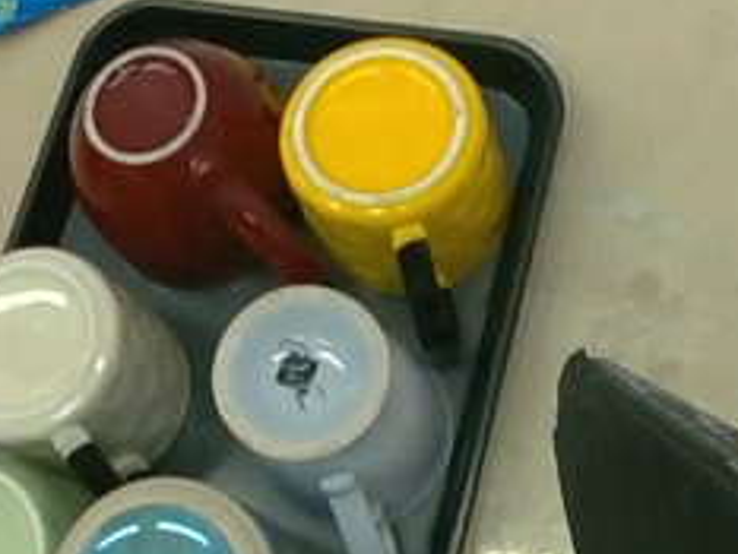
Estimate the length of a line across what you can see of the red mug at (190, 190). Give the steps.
True span: about 11.2 cm
Opposite edges: (152, 44), (215, 283)
Span in the image = sqrt((215 - 152)^2 + (283 - 44)^2) = 247 px
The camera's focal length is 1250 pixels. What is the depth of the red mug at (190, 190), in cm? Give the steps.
Depth = focal length * true span / span in the image = 1250 * 11.2 / 247 = 56.7 cm
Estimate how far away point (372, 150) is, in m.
0.49
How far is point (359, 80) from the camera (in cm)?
50.3
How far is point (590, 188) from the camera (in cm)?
54.7
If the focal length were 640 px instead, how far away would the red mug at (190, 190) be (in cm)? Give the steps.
Depth = focal length * true span / span in the image = 640 * 11.2 / 247 = 29.0 cm
